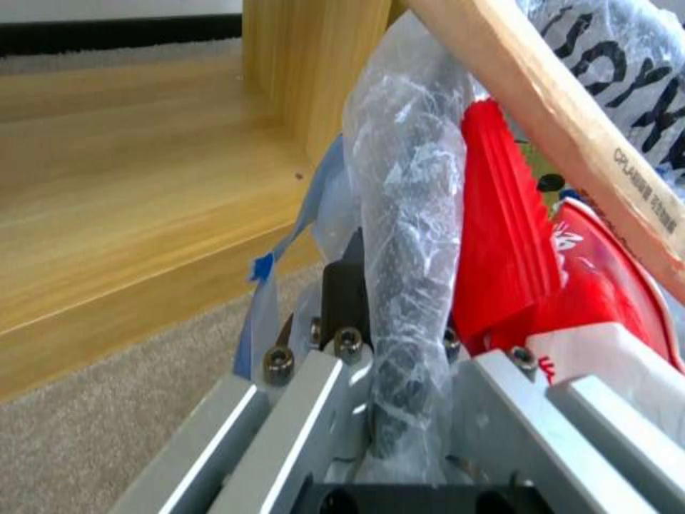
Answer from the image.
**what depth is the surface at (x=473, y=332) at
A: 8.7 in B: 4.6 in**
B: 4.6 in

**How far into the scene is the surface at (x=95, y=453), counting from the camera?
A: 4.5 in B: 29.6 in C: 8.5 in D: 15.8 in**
D: 15.8 in

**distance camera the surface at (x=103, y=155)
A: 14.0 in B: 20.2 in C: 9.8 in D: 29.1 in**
B: 20.2 in

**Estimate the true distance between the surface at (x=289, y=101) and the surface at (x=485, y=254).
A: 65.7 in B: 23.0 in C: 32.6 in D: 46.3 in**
B: 23.0 in

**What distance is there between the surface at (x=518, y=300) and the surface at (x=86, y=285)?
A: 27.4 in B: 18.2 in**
B: 18.2 in

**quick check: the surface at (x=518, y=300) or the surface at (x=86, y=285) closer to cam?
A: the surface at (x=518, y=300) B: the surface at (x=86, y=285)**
A: the surface at (x=518, y=300)

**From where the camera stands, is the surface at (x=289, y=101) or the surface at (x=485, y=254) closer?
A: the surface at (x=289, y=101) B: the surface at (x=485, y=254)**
B: the surface at (x=485, y=254)

